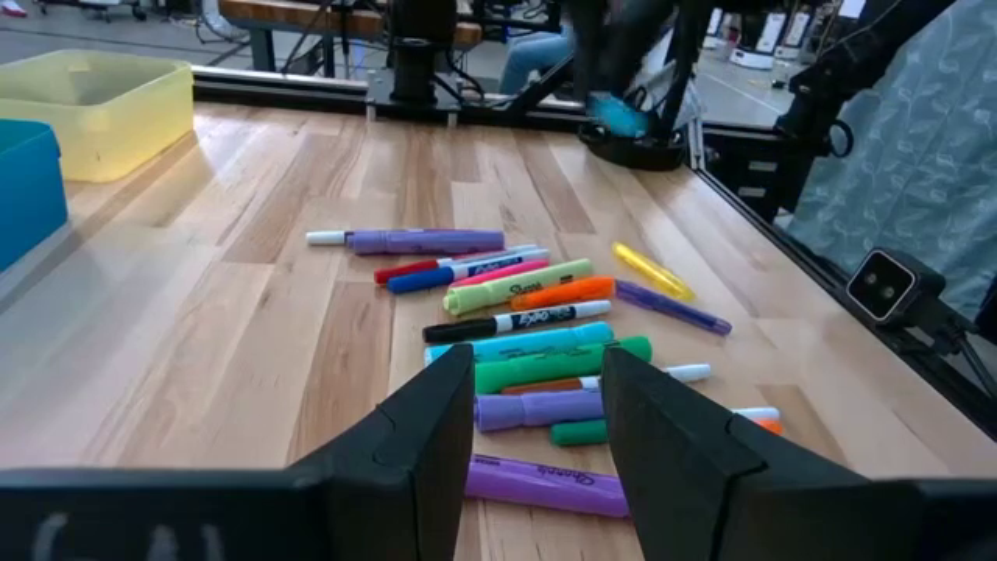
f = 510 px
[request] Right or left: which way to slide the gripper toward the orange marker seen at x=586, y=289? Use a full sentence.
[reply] With respect to the fingers, the orange marker seen at x=586, y=289 is located on the right.
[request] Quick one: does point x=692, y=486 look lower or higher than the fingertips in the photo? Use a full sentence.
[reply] Point x=692, y=486 is lower in the photo.
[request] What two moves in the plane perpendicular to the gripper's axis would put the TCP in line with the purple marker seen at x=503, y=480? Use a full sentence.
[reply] The alignment correction needed for the purple marker seen at x=503, y=480 in gripper coordinates is 0.4 in to the left and 4.2 in down.
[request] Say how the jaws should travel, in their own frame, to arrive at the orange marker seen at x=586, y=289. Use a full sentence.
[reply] Using the gripper's own axes, the move from the fingertips to the orange marker seen at x=586, y=289 is 2.1 in to the right, 3.0 in down and 10.2 in forward.
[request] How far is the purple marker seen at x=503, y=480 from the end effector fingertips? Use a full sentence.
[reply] The Euclidean distance from the gripper fingertips to the purple marker seen at x=503, y=480 is 5.4 in.
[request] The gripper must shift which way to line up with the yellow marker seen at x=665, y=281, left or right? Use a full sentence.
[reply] Aligning the TCP with the yellow marker seen at x=665, y=281 requires a shift to the right.
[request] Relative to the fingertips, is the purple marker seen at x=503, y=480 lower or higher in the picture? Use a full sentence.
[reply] The purple marker seen at x=503, y=480 is lower in the picture.
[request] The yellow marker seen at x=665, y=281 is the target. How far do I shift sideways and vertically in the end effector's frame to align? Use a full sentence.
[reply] To center the yellow marker seen at x=665, y=281 on the tool axis, the gripper moves 4.7 in to the right and 3.1 in down.
